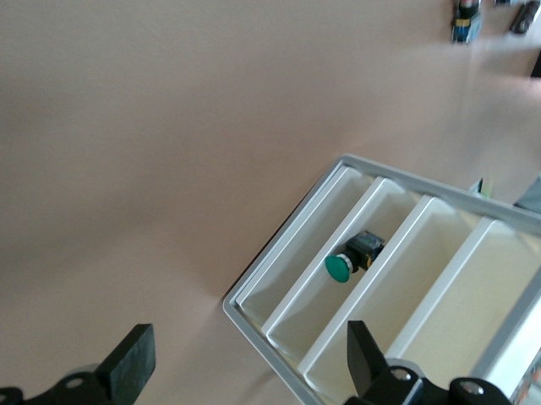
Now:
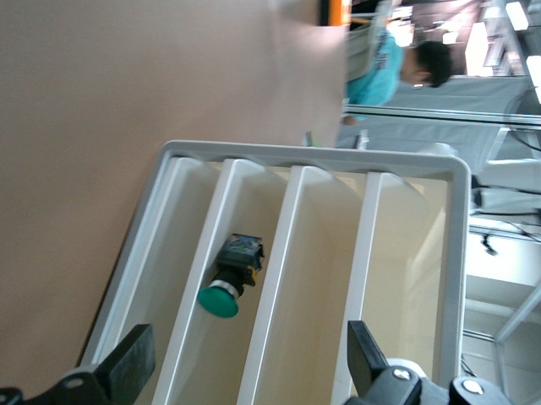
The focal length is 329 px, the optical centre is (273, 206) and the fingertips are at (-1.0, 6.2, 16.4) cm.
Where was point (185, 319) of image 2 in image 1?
[310, 271]
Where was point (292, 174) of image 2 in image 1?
[421, 200]
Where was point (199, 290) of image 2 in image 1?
[328, 255]
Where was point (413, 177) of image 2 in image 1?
[531, 234]
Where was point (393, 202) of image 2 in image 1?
[497, 246]
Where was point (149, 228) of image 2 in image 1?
[310, 209]
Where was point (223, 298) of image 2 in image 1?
[342, 267]
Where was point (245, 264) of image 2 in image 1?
[365, 252]
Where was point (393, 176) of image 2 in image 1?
[505, 226]
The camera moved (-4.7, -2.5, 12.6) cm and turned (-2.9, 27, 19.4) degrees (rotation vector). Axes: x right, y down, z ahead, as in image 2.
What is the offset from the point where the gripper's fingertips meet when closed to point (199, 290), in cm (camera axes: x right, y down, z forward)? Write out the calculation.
Match in image 1: (328, 255)
Lens distortion: small
Without the rotation = (328, 255) rotated by (2.9, -27, -19.4) degrees = (183, 244)
Shift in y = 244 - 290 = -46 px
Pixels from centre = 244 - 206 = 38 px
Depth = (focal length · move down - pixels from centre · move ahead) / shift = (329 · (-2.5) - 38 · 12.6) / (-46) = (-822.5 - 478.8) / (-46) = -1301.3 / (-46) = 28.3 cm
Right of the camera = (x - centre x) · depth / focal length = (199 - 273) · 28.3 / 329 = -6.4 cm
Down from the camera = (y - centre y) · depth / focal length = (290 - 206) · 28.3 / 329 = 7.2 cm
From the fingertips = (right, down, depth) - fingertips = (-6.4, 7.2, 28.3) - (-1.0, 6.2, 16.4) = (-5.4, 1.0, 11.9) cm
Is that point where the fingertips would close? no
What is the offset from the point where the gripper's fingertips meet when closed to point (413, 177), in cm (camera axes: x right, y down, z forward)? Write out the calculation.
Match in image 1: (531, 234)
Lens distortion: small
Without the rotation = (531, 234) rotated by (2.9, -27, -19.4) degrees = (333, 166)
Shift in x = 333 - 413 = -80 px
Pixels from centre = 333 - 273 = 60 px
Depth = (focal length · move right - pixels from centre · move ahead) / shift = (329 · (-4.7) - 60 · 12.6) / (-80) = (-1546.3 - 756) / (-80) = -2302.3 / (-80) = 28.8 cm
Right of the camera = (x - centre x) · depth / focal length = (413 - 273) · 28.8 / 329 = 12.3 cm
Down from the camera = (y - centre y) · depth / focal length = (177 - 206) · 28.8 / 329 = -2.5 cm
From the fingertips = (right, down, depth) - fingertips = (12.3, -2.5, 28.8) - (-1.0, 6.2, 16.4) = (13.3, -8.7, 12.4) cm
Is that point where the fingertips would close? no
